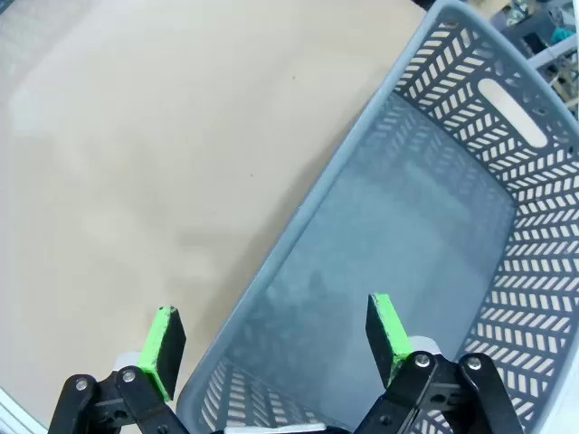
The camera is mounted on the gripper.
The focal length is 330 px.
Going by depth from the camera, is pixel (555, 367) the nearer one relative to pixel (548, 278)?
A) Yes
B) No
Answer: A)
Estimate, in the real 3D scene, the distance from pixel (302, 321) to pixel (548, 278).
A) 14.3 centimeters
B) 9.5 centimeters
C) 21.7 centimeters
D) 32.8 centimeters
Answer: C)
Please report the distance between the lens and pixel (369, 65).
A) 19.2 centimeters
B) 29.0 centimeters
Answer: B)
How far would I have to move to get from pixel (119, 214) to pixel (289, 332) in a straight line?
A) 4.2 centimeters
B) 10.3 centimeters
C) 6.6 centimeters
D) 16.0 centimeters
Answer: D)
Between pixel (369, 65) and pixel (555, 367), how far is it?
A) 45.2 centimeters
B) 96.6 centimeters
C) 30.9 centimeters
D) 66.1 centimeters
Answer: C)
